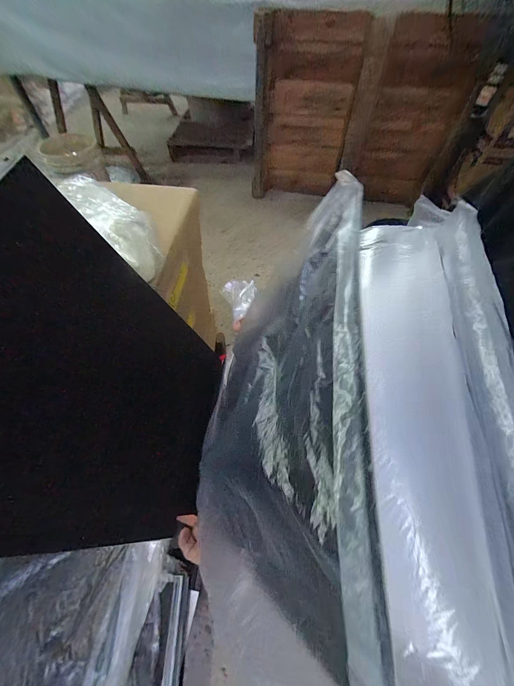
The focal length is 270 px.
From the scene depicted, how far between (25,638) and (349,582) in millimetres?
640

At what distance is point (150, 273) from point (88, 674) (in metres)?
0.613

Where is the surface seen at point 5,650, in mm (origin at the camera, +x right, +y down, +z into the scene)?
(-392, 479, 416)

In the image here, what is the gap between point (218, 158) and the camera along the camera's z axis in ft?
6.217

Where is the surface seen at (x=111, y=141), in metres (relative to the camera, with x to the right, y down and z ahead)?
(-0.962, -1.328, 1.756)

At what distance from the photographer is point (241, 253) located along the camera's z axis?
141.3 cm

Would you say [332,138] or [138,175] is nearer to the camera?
[332,138]

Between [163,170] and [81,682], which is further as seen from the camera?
[163,170]

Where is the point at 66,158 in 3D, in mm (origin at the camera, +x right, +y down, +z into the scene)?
(-931, -902, 1304)

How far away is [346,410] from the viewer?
0.120m

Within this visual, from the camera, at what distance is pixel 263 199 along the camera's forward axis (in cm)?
168.6

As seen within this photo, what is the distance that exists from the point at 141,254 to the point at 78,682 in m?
0.645

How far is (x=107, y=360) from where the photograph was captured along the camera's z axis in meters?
0.391

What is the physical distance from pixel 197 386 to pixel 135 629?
0.425 meters

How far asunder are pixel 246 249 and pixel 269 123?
691 mm

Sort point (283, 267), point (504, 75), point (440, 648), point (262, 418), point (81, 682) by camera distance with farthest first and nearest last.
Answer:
point (283, 267) > point (504, 75) > point (81, 682) > point (262, 418) > point (440, 648)

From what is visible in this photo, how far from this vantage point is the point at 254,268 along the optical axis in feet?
4.560

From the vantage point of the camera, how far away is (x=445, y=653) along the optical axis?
3.75 inches

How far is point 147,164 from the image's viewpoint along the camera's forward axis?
191.5 cm

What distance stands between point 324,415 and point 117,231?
365mm

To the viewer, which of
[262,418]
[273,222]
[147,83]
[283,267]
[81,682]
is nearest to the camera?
[262,418]

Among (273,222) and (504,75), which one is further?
(273,222)

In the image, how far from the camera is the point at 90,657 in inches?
16.32
